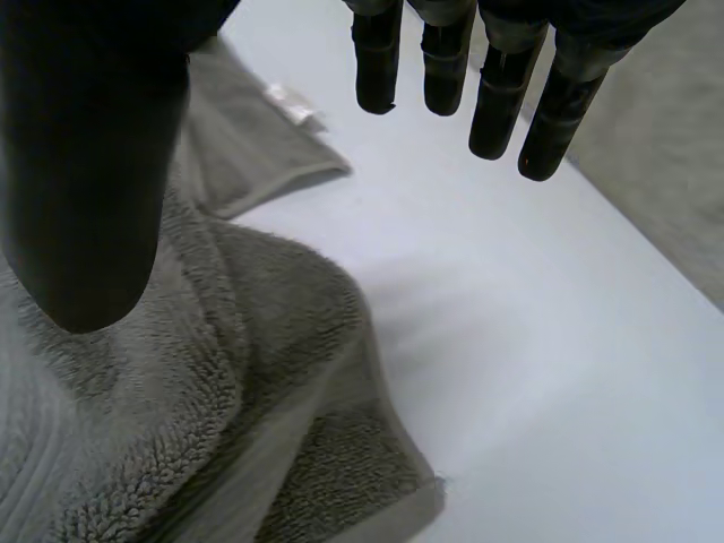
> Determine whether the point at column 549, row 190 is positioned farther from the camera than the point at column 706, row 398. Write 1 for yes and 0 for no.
1
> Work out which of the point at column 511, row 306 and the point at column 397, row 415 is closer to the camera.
the point at column 397, row 415
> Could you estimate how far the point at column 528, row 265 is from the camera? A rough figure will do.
461mm
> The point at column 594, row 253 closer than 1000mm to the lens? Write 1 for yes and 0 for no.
1
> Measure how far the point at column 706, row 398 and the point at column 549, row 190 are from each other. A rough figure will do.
266mm
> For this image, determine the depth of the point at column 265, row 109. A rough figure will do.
488mm
